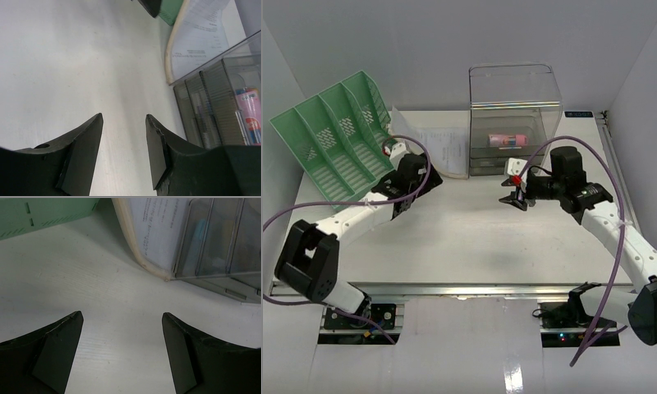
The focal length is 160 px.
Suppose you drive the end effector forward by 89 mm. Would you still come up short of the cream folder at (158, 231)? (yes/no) yes
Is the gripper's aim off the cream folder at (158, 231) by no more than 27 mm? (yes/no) no
